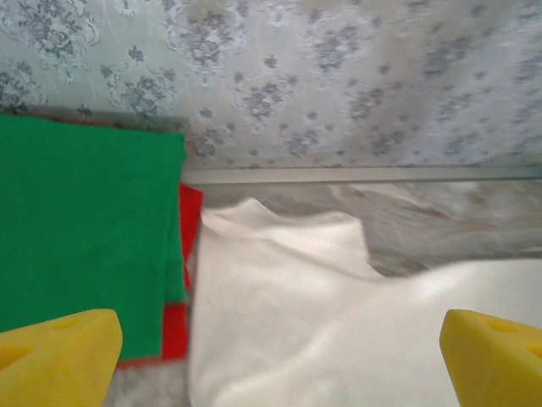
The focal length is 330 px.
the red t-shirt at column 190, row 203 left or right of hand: left
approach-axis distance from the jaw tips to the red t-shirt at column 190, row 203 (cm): 25.7
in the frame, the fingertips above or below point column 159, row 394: above
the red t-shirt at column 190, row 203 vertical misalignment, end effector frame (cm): 8.4 down
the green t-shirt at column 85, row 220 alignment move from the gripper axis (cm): 16.2 to the left, 5.9 down
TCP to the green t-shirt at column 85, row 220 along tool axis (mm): 173
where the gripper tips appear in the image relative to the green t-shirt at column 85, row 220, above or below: below
